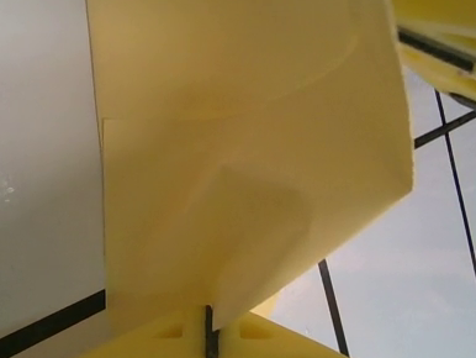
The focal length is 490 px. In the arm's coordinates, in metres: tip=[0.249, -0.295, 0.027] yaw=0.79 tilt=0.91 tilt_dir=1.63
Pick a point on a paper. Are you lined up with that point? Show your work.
Paper: pixel (232, 103)
Where the gripper would land if it went straight down: (152, 319)
Gap right in the image ≈ 0.020 m
Gap up in the image ≈ 0.052 m
Image right, in the arm's axes = (cos(yaw), sin(yaw)) = (cos(0.79), sin(0.79)) = (0.704, 0.710)
Image up, in the arm's axes = (-sin(yaw), cos(yaw)) = (-0.710, 0.704)
Move = gap right · image right + gap up · image up = 0.020 · (0.704, 0.710) + 0.052 · (-0.710, 0.704) = (-0.023, 0.051) m
New position = tip + move = (0.249, -0.295) + (-0.023, 0.051) = (0.226, -0.244) m
Length of the move = √((-0.023)² + 0.051²) = 0.056 m
Lined up (within 0.02 m)? 0.056 ≥ 0.02, so no
